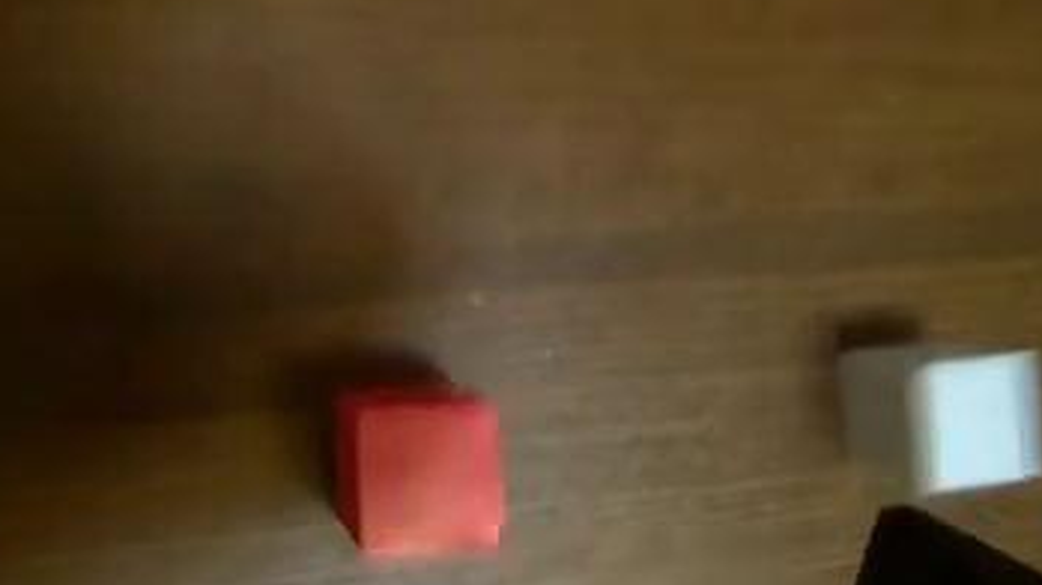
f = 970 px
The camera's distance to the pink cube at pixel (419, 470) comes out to one hundred seventy-six millimetres.
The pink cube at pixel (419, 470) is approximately thirty millimetres in width.
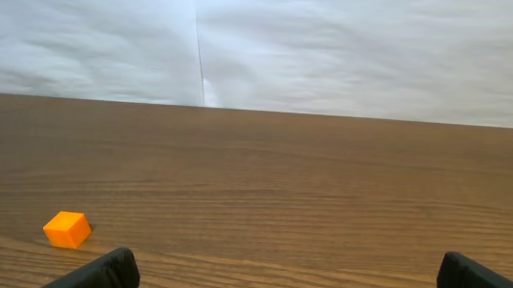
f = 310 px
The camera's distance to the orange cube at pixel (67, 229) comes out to three hundred nine millimetres.
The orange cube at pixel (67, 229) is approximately forty-four millimetres in width.
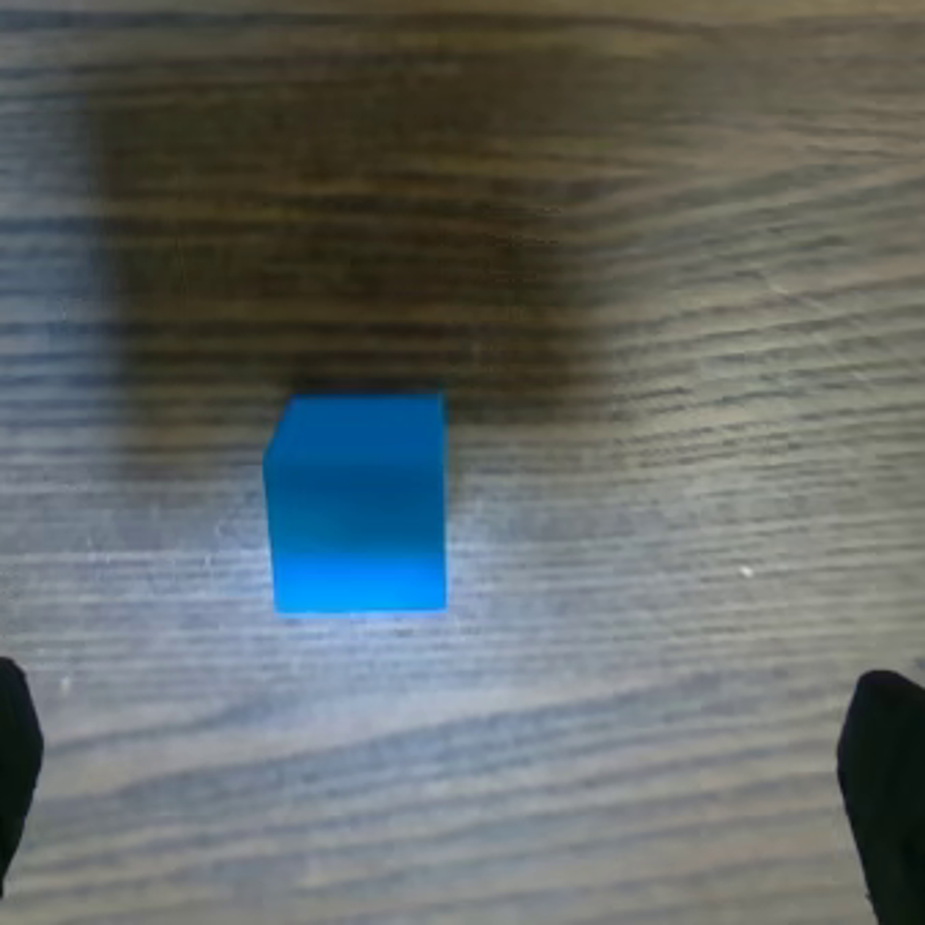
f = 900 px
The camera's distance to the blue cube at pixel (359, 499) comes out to one hundred twenty-six millimetres.
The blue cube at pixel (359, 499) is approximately twenty-five millimetres in width.
